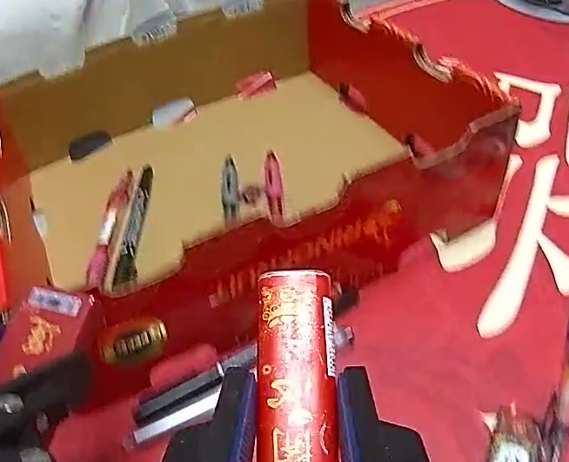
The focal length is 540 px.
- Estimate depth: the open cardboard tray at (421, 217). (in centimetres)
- ~29.3 centimeters
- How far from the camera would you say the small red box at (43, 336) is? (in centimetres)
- ~17.1 centimeters
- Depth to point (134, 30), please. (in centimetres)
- ~105.8 centimeters
